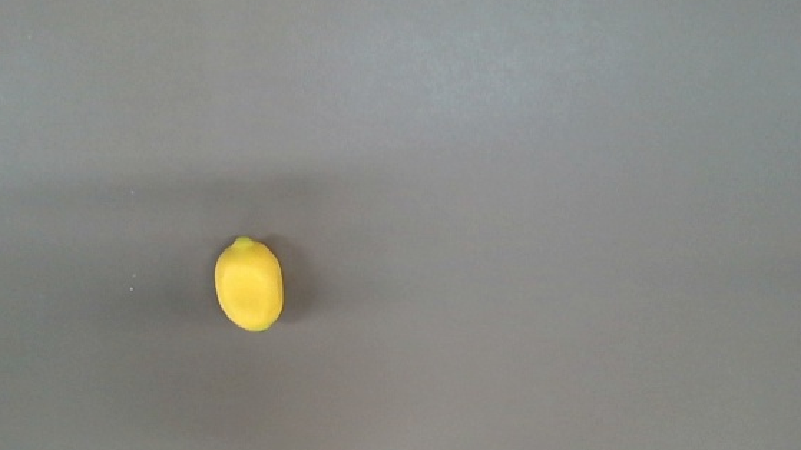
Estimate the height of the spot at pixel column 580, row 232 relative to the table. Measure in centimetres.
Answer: About 0.0cm.
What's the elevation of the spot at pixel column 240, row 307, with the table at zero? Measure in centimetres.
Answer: About 5.3cm.
